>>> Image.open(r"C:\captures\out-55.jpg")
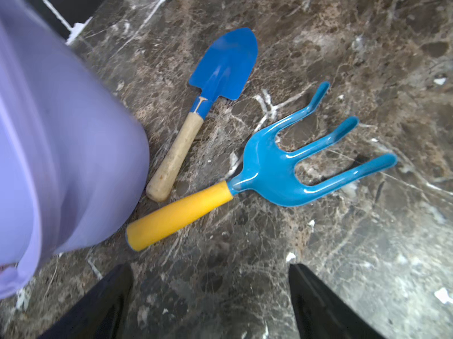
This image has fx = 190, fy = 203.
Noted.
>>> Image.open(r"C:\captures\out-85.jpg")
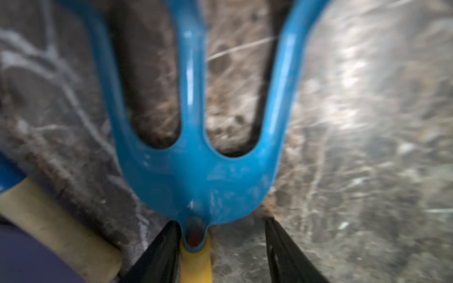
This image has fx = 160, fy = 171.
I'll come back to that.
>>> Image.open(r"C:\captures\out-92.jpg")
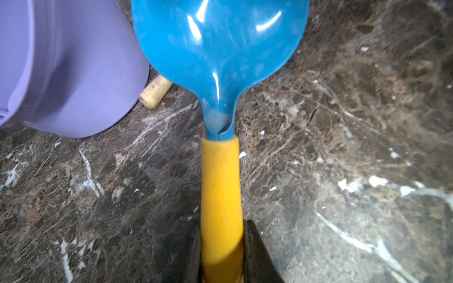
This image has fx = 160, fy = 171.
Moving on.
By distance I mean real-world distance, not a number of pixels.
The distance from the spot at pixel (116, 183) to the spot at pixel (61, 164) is 0.09 m.
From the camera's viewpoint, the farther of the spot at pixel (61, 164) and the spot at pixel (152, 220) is the spot at pixel (61, 164).
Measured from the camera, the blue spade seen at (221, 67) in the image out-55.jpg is 0.21 m away.
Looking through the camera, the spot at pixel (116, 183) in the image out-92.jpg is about 0.17 m away.
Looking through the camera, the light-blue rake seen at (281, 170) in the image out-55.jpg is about 0.17 m away.
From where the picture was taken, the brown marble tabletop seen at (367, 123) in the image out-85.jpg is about 0.06 m away.
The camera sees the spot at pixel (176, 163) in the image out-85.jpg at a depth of 0.08 m.
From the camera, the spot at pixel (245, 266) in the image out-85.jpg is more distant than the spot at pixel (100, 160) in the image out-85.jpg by 0.04 m.
